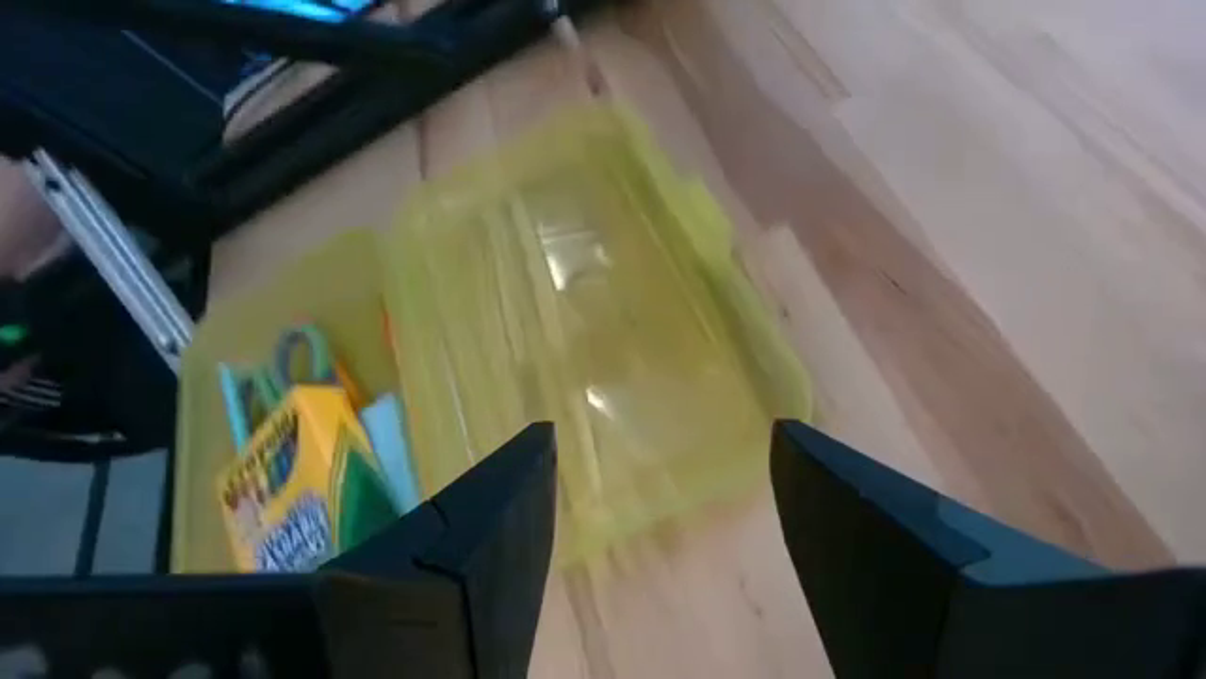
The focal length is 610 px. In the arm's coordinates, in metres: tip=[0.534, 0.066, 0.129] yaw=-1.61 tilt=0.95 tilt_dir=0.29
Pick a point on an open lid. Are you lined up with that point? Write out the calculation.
Open lid: pixel (586, 385)
Where the gripper would land if it went straight down: (796, 559)
Gap right in the picture: about -0.081 m
Gap up in the picture: about 0.079 m
Picture right, in the arm's axes = (cos(yaw), sin(yaw)) = (cos(-1.61), sin(-1.61)) = (-0.039, -0.999)
Picture up, in the arm's axes = (-sin(yaw), cos(yaw)) = (0.999, -0.039)
Move = gap right * picture right + gap up * picture up = -0.081 * (-0.039, -0.999) + 0.079 * (0.999, -0.039) = (0.082, 0.078) m
New position = tip + move = (0.534, 0.066) + (0.082, 0.078) = (0.616, 0.144) m
Distance to move = sqrt(0.082^2 + 0.078^2) = 0.113 m
Lined up (within 0.02 m)? 0.113 >= 0.02, so no
